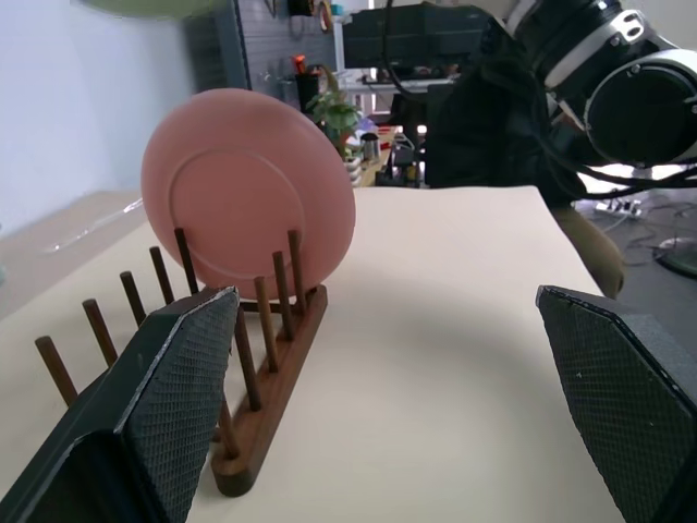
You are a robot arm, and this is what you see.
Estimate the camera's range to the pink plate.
34.2 cm.
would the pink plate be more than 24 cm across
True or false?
False.
